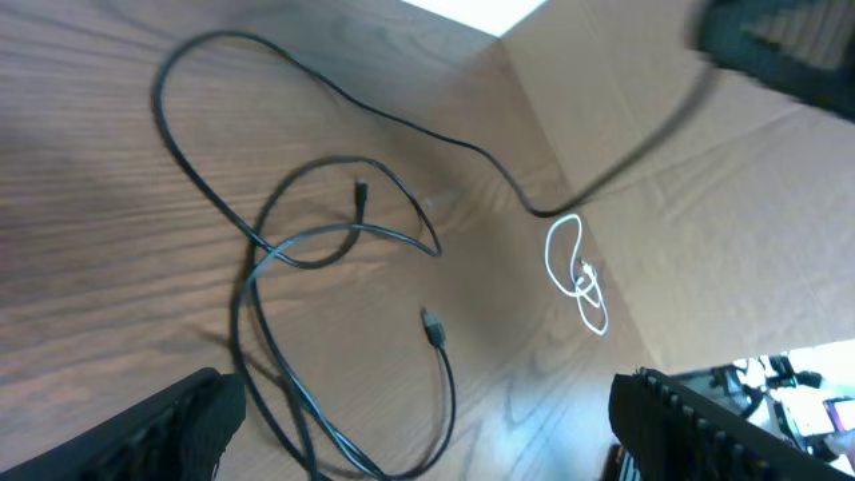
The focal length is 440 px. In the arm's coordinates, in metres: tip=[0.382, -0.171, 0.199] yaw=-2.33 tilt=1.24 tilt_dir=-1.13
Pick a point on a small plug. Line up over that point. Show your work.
Small plug: at (432, 322)
Going straight down, the gripper lands at: (116, 476)
Offset right in the picture: about 0.213 m
Offset up in the picture: about 0.154 m
Picture right, in the arm's axes = (cos(yaw), sin(yaw)) = (cos(-2.33), sin(-2.33)) = (-0.688, -0.725)
Picture up, in the arm's axes = (-sin(yaw), cos(yaw)) = (0.725, -0.688)
Move = offset right * picture right + offset up * picture up = 0.213 * (-0.688, -0.725) + 0.154 * (0.725, -0.688) = (-0.035, -0.260) m
Target = tip + move = (0.382, -0.171) + (-0.035, -0.260) = (0.347, -0.431) m
Distance to move = sqrt((-0.035)^2 + (-0.260)^2) = 0.262 m
Lined up before the move (within 0.02 m)? 0.262 >= 0.02, so no
